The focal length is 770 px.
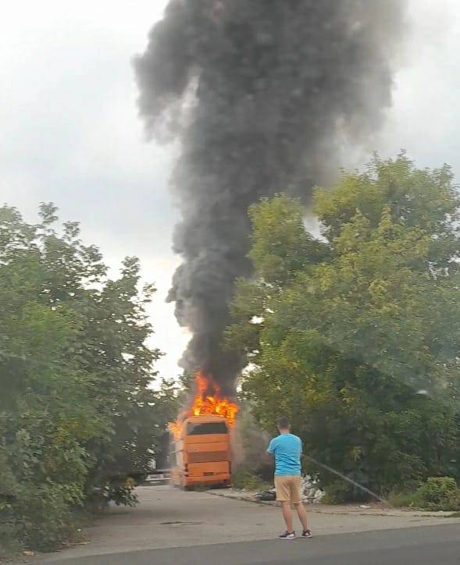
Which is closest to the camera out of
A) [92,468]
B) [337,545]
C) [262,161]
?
[337,545]

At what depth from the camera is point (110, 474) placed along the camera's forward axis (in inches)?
641

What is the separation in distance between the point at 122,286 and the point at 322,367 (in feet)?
15.5

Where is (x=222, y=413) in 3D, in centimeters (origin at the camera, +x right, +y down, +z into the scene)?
(-29, 533, 3133)

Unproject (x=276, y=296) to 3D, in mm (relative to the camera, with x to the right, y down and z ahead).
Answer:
(1133, 349, 18578)

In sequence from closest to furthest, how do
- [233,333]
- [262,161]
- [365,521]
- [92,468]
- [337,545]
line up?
[337,545] < [365,521] < [92,468] < [233,333] < [262,161]

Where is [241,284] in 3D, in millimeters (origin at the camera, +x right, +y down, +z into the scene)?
(317, 53, 20781)

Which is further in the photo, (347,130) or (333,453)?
(347,130)

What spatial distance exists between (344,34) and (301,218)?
1692 centimetres

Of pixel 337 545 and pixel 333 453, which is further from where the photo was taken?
pixel 333 453

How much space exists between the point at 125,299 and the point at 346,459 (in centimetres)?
594

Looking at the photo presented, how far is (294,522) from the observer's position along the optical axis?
12695 millimetres

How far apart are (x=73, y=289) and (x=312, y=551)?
858 cm

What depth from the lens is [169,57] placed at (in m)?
34.8

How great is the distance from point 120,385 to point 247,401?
5016 millimetres

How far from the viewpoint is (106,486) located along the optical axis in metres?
16.5

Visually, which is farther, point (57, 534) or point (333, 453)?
point (333, 453)

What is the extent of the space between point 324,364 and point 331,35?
67.3 ft

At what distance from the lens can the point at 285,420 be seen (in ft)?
33.6

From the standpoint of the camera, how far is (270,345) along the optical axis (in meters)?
18.2

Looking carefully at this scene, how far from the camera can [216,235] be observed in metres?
31.5

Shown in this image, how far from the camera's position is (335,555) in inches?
330

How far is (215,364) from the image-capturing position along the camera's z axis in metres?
32.0
